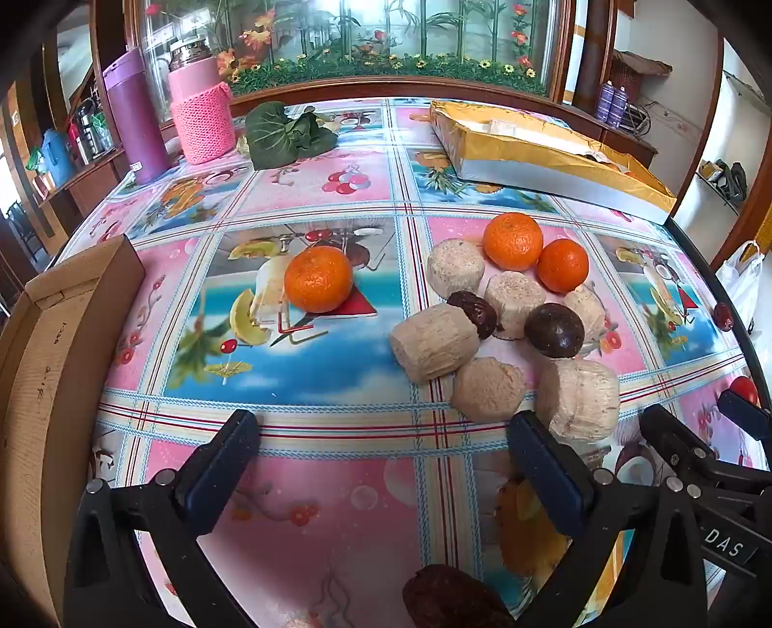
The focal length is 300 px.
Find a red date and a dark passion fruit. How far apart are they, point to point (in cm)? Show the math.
Red date: pixel (474, 313), depth ≈ 12.2 cm
Dark passion fruit: pixel (554, 330), depth ≈ 10.4 cm
Gap in the image plane ≈ 3.0 cm
Depth gap = 12.2 - 10.4 = 1.8 cm
Straight-line distance = √(gap in the image plane² + depth gap²) = √(3.0² + 1.8²) = 3.5 cm
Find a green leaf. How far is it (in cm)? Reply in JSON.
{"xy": [285, 133], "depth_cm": 25.3}
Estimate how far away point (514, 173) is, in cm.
21.6
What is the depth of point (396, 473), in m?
0.102
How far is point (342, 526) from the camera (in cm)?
8.9
